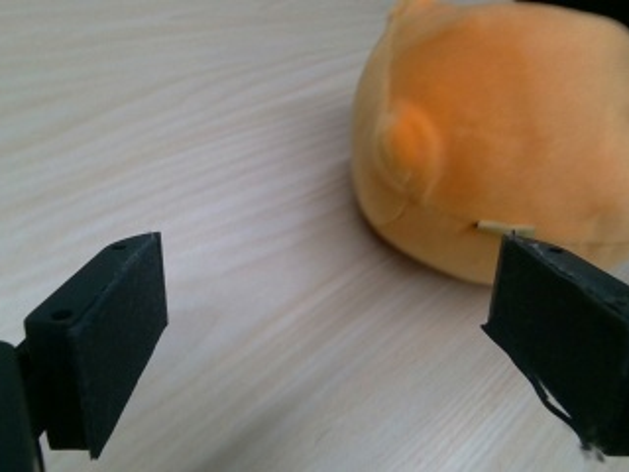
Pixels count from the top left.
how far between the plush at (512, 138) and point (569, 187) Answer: 26 mm
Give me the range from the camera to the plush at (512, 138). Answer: 148 mm
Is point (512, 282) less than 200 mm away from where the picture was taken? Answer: yes
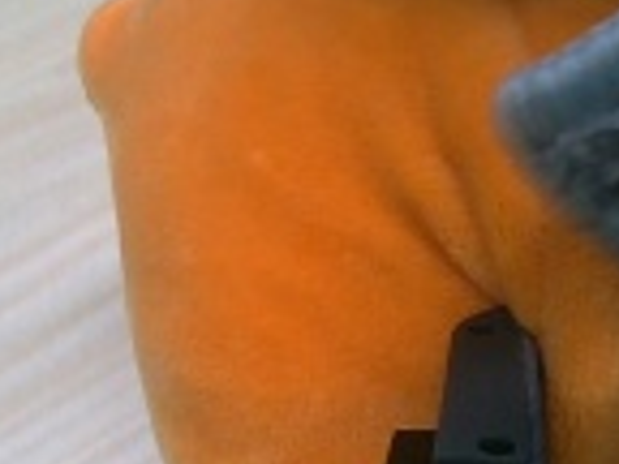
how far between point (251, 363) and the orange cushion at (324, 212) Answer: 19 mm
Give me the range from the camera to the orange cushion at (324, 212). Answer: 103 mm
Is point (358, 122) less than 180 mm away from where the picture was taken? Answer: yes
